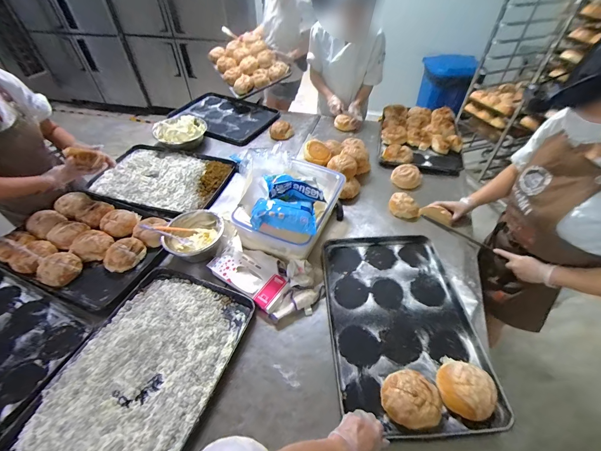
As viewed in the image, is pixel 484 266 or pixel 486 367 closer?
pixel 486 367

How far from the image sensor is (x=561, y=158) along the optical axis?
735 millimetres

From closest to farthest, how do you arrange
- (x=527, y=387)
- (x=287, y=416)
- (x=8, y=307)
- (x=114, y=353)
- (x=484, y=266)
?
(x=287, y=416) < (x=114, y=353) < (x=8, y=307) < (x=484, y=266) < (x=527, y=387)

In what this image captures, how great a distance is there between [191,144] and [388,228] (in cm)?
102.9

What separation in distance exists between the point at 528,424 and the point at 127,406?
178.9 cm

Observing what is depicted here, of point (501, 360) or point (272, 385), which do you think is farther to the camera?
point (501, 360)

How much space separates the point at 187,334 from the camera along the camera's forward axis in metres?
0.80

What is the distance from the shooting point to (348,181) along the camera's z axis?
1173 mm

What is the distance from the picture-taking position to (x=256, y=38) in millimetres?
1918

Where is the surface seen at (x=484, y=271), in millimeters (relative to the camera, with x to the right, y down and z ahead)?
(687, 170, 1068)

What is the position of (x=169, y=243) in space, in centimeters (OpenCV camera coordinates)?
(-44.8, 6.0, 97.7)

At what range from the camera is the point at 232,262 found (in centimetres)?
94.1

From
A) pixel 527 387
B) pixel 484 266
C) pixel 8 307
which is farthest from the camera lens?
pixel 527 387

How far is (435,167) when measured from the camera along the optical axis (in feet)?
4.35

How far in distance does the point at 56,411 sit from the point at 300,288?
2.203ft

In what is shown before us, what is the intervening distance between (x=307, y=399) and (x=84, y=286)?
784 mm

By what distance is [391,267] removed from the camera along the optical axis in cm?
96.9

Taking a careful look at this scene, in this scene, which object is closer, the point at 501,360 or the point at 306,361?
the point at 306,361

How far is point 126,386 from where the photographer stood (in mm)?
725

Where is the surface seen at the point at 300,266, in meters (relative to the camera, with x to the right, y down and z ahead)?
(-0.001, 0.130, 0.922)

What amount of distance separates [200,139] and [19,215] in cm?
77.2

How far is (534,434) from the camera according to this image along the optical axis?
4.535 feet

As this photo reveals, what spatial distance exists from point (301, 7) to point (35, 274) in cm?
186.5
